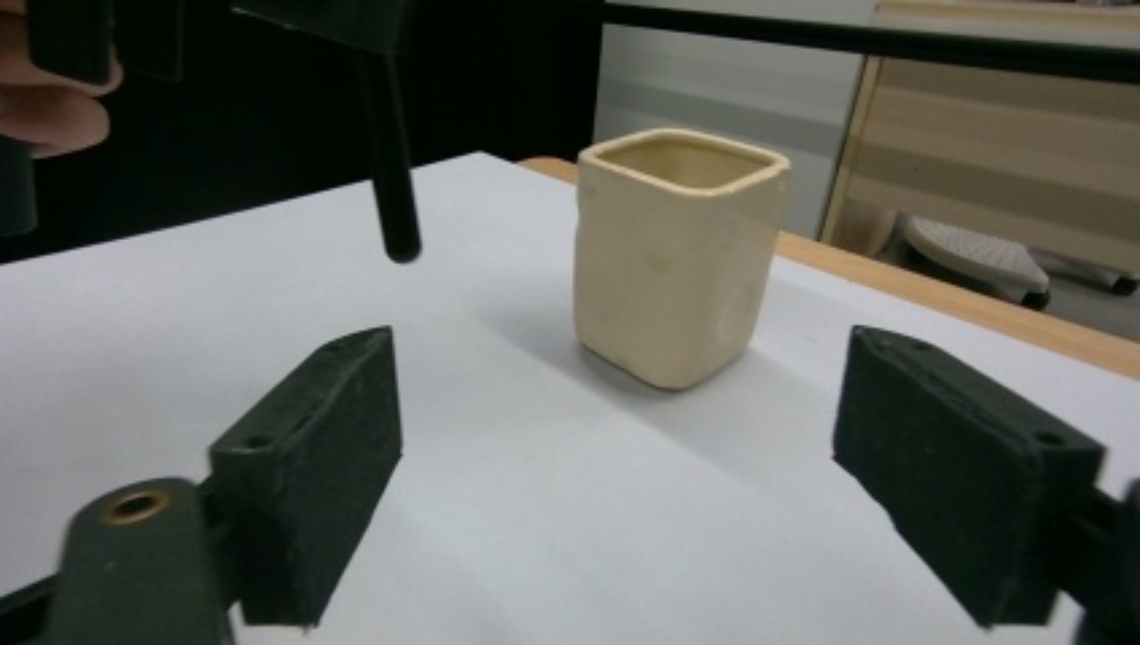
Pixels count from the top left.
the cup est. width: 9 centimetres
the cup depth from viewpoint: 24 centimetres
the cup len: 13 centimetres
